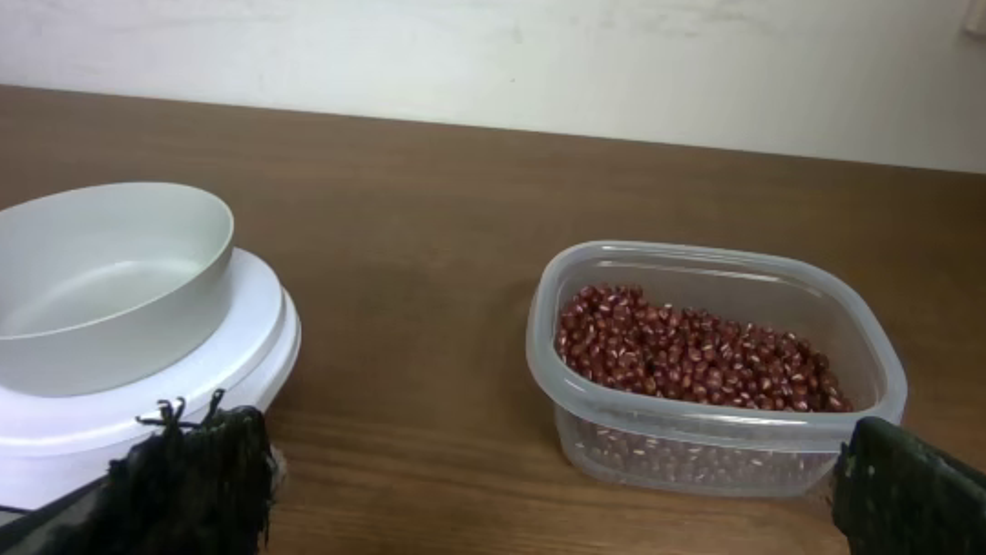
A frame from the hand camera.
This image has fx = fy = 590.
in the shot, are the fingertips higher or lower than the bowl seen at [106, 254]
Lower
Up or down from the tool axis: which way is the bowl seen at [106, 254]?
Down
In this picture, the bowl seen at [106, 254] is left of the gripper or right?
Left
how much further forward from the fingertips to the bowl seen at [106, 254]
Around 20.4 centimetres
